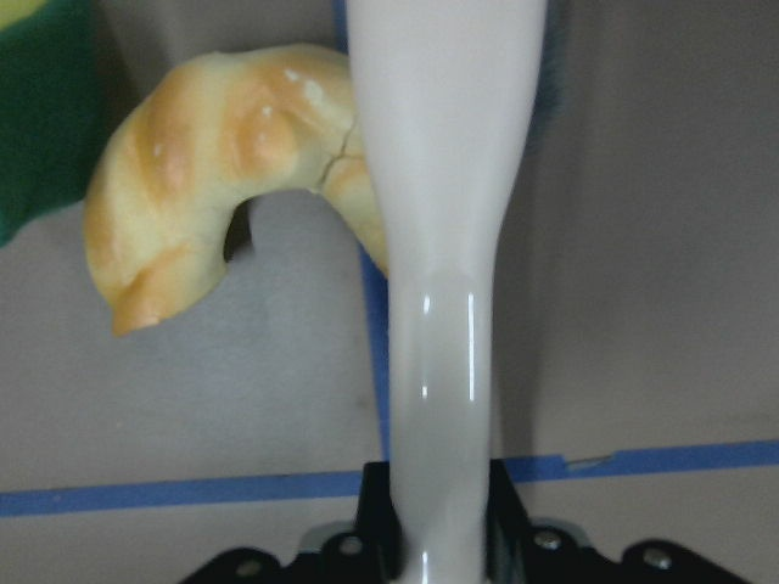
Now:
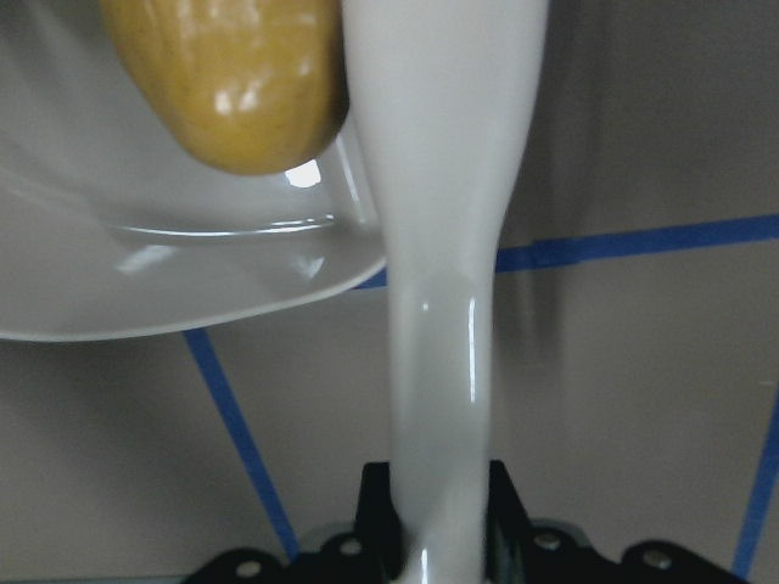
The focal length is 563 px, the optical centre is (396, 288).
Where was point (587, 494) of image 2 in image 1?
out of view
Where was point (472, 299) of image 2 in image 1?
moved
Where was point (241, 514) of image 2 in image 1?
out of view
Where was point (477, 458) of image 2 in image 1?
moved
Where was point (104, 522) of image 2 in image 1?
out of view
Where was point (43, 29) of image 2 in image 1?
out of view
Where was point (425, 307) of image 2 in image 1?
moved
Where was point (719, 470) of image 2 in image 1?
out of view
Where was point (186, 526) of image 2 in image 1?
out of view
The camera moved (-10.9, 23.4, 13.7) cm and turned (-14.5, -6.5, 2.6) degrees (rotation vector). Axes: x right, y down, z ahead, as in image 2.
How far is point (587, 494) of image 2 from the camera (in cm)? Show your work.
Match in image 1: out of view, so can't triangulate
Estimated depth: about 26.9 cm
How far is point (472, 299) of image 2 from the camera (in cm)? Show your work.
Match in image 1: it moved, so can't triangulate
Estimated depth: about 12.2 cm
